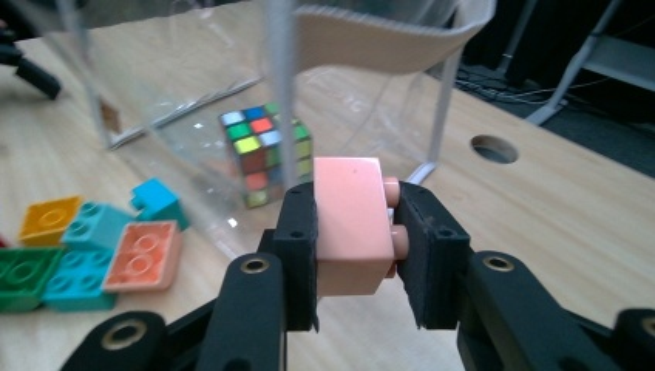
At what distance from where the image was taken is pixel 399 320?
21.3 centimetres

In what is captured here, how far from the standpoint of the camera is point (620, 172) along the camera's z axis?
341mm

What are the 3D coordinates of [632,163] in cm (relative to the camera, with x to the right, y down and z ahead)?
(129.0, -9.5, 141.1)

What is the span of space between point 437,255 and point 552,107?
76.06 inches

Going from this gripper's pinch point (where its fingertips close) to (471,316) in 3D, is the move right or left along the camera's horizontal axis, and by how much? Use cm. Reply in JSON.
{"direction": "right", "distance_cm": 2.1}

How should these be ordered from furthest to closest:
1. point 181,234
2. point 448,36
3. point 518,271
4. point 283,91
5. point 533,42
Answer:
point 533,42 > point 181,234 > point 448,36 > point 283,91 > point 518,271

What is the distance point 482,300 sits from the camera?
0.202 ft

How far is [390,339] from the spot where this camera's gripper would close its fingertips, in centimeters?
13.0

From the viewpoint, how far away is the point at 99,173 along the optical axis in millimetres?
288

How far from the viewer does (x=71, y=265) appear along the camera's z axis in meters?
0.20

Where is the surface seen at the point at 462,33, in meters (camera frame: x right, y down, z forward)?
(0.059, -0.066, 0.145)

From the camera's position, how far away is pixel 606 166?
347 millimetres

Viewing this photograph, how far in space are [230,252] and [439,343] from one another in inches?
5.92

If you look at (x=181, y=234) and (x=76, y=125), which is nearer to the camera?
(x=181, y=234)

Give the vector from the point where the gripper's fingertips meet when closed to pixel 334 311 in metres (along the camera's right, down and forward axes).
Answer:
(-0.004, 0.074, 0.102)

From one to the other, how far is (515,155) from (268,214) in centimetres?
26.3

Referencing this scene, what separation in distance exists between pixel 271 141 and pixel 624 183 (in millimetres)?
346

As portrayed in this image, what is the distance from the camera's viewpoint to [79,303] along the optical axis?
197mm

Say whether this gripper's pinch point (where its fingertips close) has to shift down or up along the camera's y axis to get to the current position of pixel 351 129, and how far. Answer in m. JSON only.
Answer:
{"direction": "up", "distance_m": 0.067}

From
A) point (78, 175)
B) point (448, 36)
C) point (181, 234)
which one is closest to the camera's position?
point (448, 36)

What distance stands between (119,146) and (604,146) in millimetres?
1852

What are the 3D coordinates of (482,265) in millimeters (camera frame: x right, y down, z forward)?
(31, 16, 67)

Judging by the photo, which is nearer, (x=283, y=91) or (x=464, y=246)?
(x=464, y=246)

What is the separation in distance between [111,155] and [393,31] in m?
0.29

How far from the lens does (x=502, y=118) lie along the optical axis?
401mm

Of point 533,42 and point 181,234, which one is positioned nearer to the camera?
point 181,234

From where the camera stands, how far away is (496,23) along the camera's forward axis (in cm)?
184.3
